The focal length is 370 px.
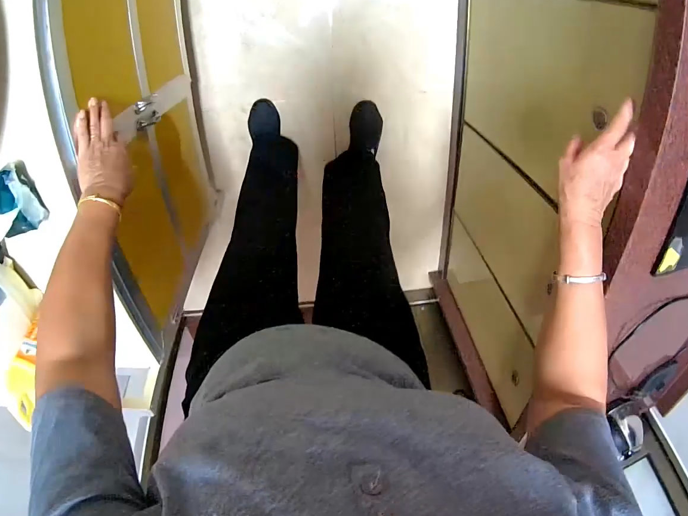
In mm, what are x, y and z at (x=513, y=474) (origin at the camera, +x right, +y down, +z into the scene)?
(98, 136, 181)

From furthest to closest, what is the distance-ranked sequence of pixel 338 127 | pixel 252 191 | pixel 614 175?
1. pixel 338 127
2. pixel 252 191
3. pixel 614 175

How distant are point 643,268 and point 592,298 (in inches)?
5.46

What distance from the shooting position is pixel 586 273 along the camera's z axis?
1.087 feet

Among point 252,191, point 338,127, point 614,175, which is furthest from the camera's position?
point 338,127

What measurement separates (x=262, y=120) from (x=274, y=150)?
101mm

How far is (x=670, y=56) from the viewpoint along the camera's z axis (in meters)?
0.208

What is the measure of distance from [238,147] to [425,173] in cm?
59.7

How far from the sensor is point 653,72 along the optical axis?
0.241 m

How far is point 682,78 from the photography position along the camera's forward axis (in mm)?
213

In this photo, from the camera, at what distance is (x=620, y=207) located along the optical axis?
0.350m

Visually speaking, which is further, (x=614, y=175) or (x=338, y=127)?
(x=338, y=127)

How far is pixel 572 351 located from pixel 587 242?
0.120 metres

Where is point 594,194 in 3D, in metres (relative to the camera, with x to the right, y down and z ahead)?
(0.266, -0.066, 0.323)

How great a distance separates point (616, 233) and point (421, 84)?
0.762 metres

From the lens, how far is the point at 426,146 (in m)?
1.084

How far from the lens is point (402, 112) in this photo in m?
1.017

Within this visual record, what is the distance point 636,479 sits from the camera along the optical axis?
678 millimetres

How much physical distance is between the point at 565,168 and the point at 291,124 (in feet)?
2.774

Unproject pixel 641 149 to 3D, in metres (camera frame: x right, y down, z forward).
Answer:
(0.323, -0.117, 0.294)

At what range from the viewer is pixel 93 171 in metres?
0.370
